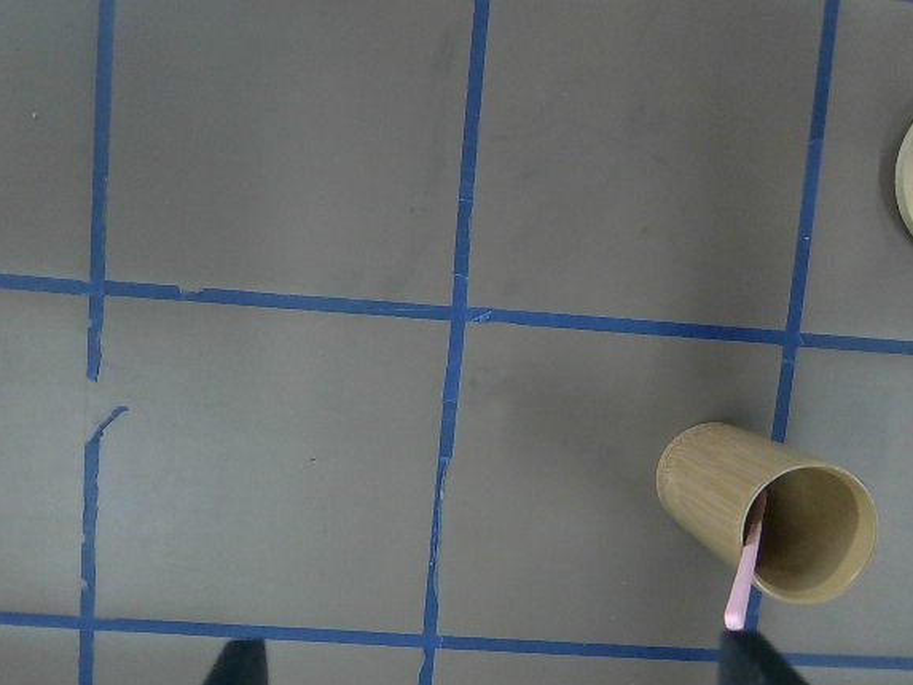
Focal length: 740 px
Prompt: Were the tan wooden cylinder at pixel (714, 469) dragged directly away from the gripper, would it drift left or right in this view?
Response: right

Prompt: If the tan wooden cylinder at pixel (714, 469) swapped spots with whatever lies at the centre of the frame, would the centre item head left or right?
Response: right

